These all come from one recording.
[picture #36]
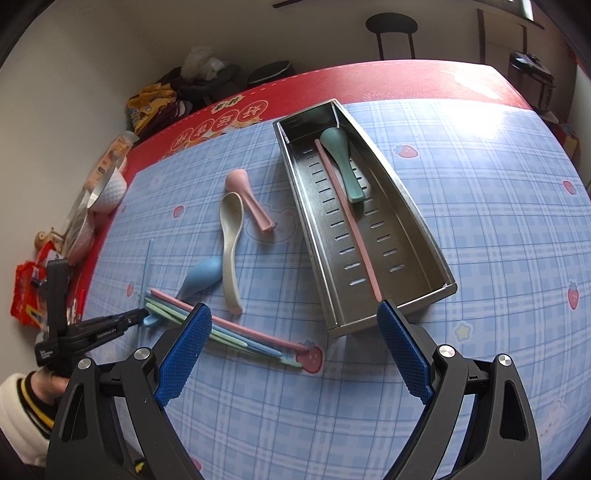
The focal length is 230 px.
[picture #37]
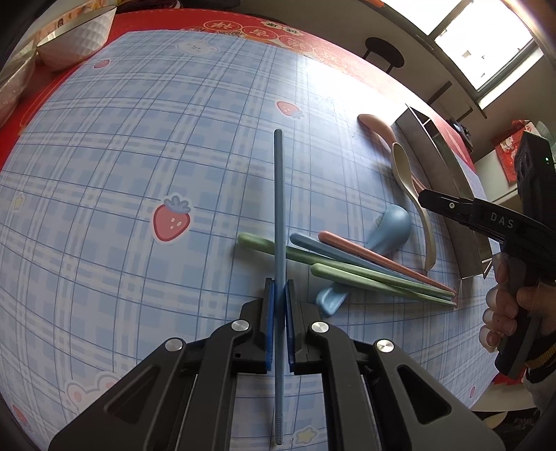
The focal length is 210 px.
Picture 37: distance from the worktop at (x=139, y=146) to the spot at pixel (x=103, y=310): 12 cm.
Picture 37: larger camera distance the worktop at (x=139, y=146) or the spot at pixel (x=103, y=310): The worktop at (x=139, y=146).
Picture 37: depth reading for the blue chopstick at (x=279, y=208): 13 cm.
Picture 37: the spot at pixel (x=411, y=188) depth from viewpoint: 20 cm.
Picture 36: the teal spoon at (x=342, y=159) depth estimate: 26 cm.
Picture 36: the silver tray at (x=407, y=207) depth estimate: 17 cm.
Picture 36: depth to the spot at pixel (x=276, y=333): 20 cm.
